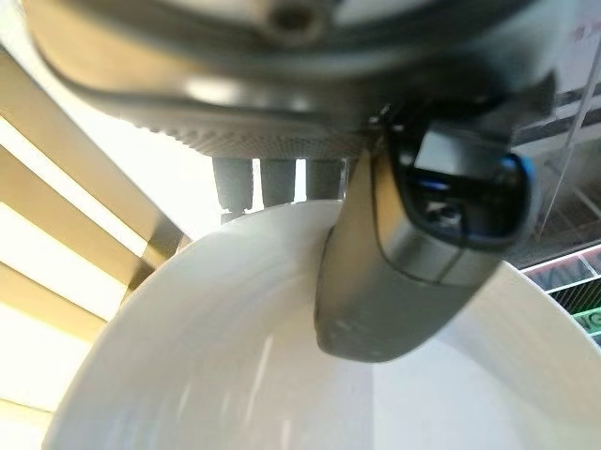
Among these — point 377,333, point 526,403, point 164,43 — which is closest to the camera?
point 164,43

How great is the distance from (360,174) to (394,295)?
0.03 m

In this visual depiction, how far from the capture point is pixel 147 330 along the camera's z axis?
0.282 feet

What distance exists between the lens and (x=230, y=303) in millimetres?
96

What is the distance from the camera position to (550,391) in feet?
0.35

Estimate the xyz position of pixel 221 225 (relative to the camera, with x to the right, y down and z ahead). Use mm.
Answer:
(-29, -5, 91)

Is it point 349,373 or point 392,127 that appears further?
point 349,373

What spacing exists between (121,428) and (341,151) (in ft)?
0.32

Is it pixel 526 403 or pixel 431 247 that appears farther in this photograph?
pixel 526 403

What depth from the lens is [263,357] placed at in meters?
0.11

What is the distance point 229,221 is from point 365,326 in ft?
0.18

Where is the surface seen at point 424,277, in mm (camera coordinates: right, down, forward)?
(21, 7, 54)

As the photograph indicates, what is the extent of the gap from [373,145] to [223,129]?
3.3cm

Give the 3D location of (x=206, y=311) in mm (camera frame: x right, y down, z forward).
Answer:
(-35, 23, 93)

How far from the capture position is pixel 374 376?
0.10 m

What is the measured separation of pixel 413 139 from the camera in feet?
0.17

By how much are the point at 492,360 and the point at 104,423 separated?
133 mm

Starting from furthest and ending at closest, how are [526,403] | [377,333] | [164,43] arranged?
[526,403]
[377,333]
[164,43]

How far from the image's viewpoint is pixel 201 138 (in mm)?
67

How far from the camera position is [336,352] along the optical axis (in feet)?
0.31

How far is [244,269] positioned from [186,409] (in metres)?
0.05

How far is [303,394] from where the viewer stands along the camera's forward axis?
0.368ft

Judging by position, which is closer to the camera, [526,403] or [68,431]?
[68,431]
